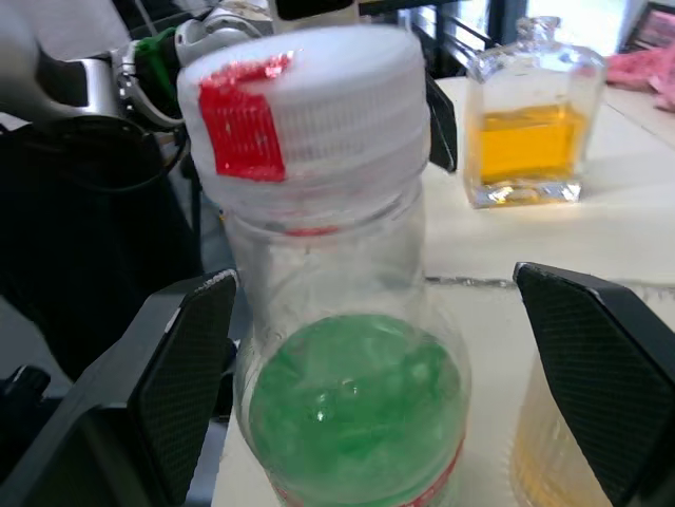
Question: Camera distance of pixel x=521, y=490?
1) 7.1 inches 2) 10.5 inches
Answer: 1

Question: Report the depth value at pixel x=569, y=274.
1) 3.5 inches 2) 5.1 inches 3) 2.3 inches 4) 1.6 inches
Answer: 1

Question: Where along the depth axis is pixel x=571, y=143, counting from the camera?
1) 9.0 inches 2) 12.7 inches 3) 4.5 inches 4) 6.3 inches
Answer: 2

